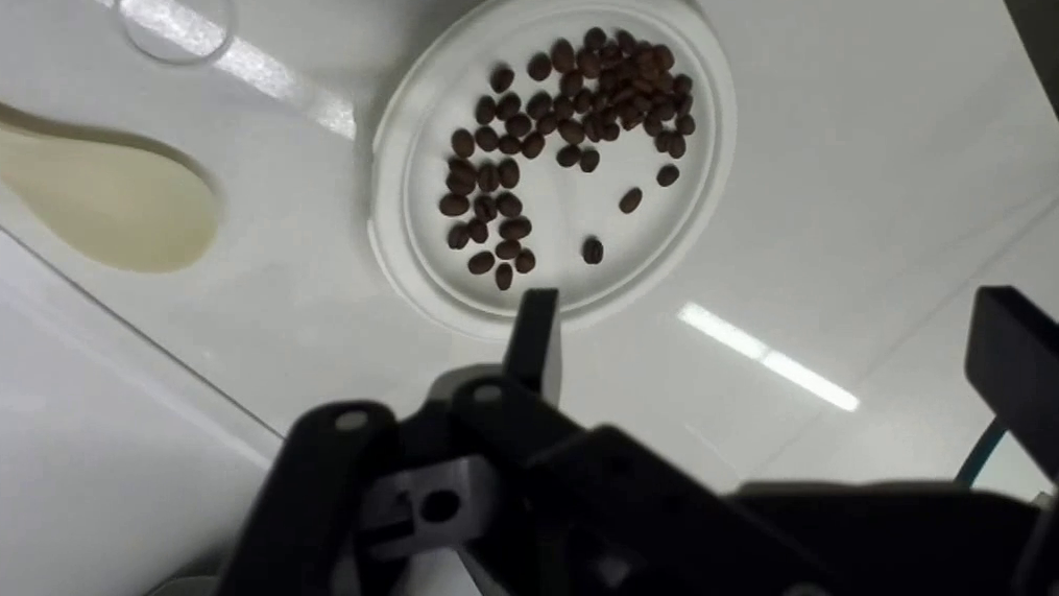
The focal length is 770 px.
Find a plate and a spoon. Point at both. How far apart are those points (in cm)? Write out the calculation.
Plate: at (395, 189), depth ≈ 25.4 cm
Spoon: at (128, 198), depth ≈ 22.2 cm
Difference across the image ≈ 6.8 cm
Depth difference = 25.4 − 22.2 = 3.2 cm
Total distance = √(difference across the image² + depth difference²) = √(6.8² + 3.2²) = 7.5 cm
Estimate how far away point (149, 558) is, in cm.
29.3
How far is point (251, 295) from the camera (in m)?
0.260
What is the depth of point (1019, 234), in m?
0.514
